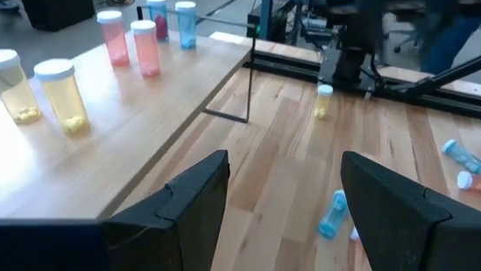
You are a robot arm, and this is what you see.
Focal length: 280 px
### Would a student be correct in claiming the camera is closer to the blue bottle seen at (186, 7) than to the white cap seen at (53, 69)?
no

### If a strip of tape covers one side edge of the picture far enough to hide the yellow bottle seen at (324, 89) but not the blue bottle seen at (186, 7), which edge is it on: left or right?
right

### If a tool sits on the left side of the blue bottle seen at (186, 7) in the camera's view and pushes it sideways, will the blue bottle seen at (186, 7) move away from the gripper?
no

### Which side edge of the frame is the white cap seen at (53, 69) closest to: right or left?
left

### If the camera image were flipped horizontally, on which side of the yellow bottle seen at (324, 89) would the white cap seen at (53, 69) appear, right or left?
right

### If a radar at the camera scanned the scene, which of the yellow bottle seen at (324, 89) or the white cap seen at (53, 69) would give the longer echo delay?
the yellow bottle

